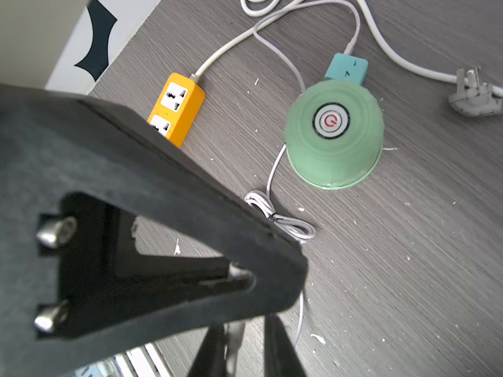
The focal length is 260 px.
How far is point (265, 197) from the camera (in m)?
0.327
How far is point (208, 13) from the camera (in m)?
0.408
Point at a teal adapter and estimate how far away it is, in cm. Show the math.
Location: (348, 67)
Edge pixels: (329, 65), (365, 74)
Apparent size = √((365 − 329)² + (74 − 65)²) = 37 px
Real size ≈ 4.1 cm
Depth = focal length × real size / apparent size = 260 × 4.1 / 37 = 28.8 cm
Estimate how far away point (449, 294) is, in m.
0.257
